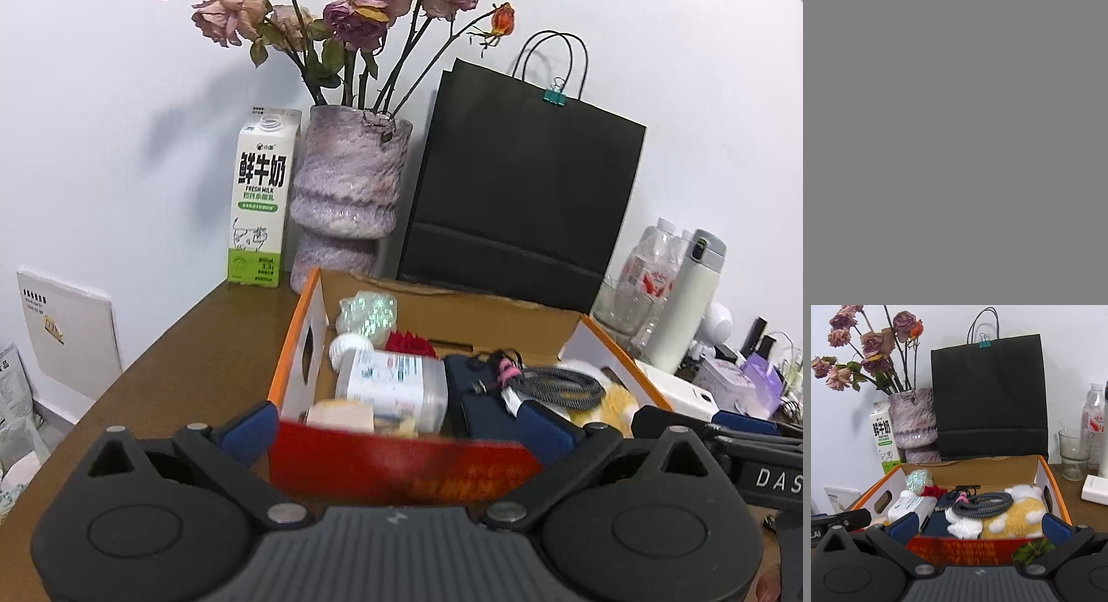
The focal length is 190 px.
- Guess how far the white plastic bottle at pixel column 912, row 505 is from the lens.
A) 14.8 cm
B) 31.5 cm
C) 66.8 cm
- B
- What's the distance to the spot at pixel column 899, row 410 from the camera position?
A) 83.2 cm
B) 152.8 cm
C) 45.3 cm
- C
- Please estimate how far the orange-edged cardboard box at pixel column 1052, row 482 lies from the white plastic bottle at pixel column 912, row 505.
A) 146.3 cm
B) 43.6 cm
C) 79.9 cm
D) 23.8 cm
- D
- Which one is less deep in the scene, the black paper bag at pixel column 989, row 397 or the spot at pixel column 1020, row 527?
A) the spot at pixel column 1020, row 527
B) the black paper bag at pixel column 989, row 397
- A
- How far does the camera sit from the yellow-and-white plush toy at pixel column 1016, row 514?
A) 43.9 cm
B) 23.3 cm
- B
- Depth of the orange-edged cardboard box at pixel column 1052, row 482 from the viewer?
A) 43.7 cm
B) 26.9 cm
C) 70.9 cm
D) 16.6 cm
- B
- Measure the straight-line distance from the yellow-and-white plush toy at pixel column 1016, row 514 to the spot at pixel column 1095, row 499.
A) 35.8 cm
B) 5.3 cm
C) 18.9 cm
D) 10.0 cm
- C
